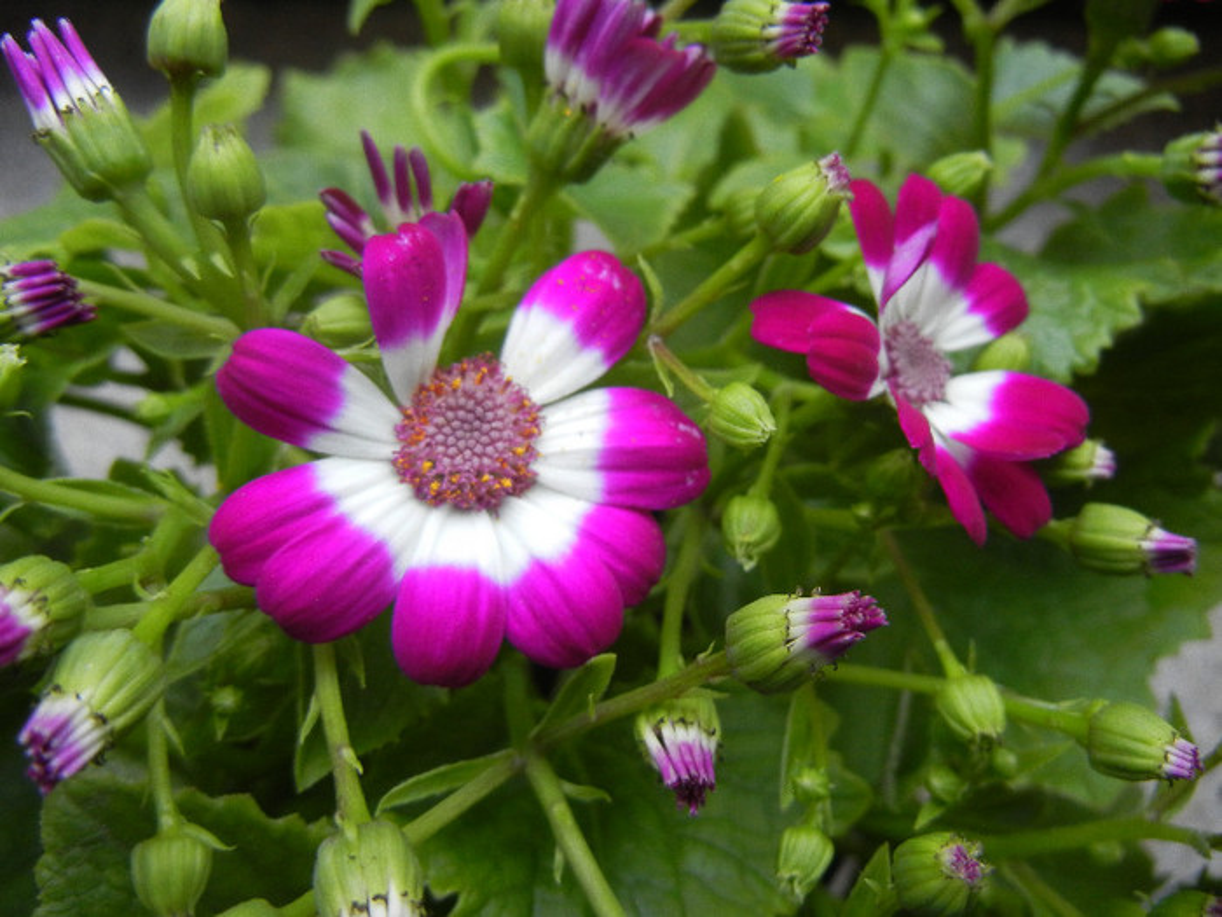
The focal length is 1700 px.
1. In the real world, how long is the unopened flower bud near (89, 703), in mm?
14 mm
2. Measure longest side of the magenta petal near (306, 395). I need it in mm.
16 mm
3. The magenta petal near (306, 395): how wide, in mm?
9 mm
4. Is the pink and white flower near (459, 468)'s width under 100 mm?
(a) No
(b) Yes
(b)
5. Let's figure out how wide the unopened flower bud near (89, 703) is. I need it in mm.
7 mm
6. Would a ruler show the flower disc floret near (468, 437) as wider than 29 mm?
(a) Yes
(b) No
(b)
